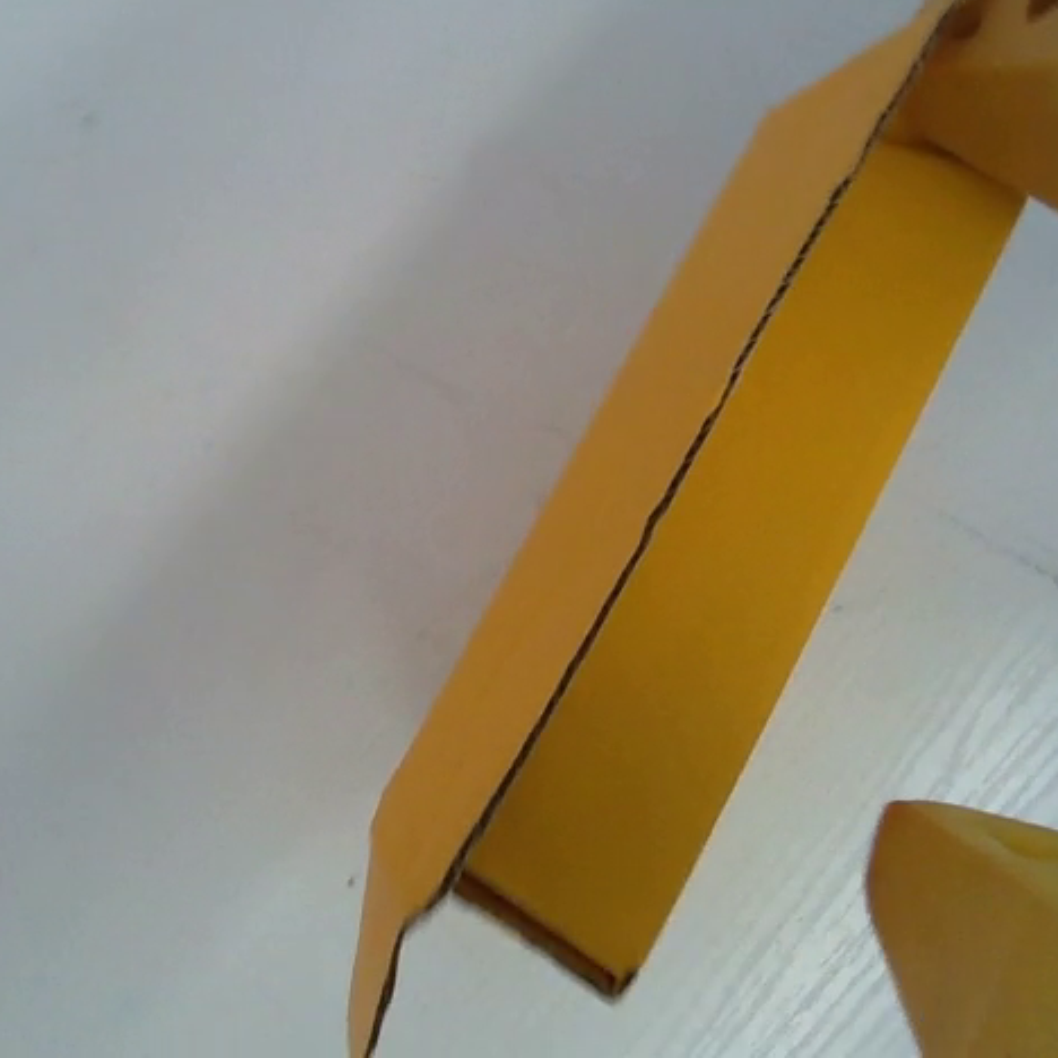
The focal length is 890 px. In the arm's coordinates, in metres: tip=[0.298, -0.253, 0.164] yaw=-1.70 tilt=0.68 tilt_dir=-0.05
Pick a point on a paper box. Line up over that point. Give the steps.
Paper box: pixel (559, 787)
Spot straight below the gripper: (478, 765)
Gap right in the image ~ 0.015 m
Gap up in the image ~ 0.003 m
Image right, in the arm's axes = (cos(yaw), sin(yaw)) = (cos(-1.70), sin(-1.70)) = (-0.129, -0.992)
Image up, in the arm's axes = (-sin(yaw), cos(yaw)) = (0.992, -0.129)
Move = gap right * image right + gap up * image up = 0.015 * (-0.129, -0.992) + 0.003 * (0.992, -0.129) = (0.001, -0.015) m
New position = tip + move = (0.298, -0.253) + (0.001, -0.015) = (0.299, -0.268) m
Distance to move = sqrt(0.001**2 + (-0.015)**2) = 0.015 m
Lined up before moving (within 0.02 m)? 0.015 < 0.02, so yes
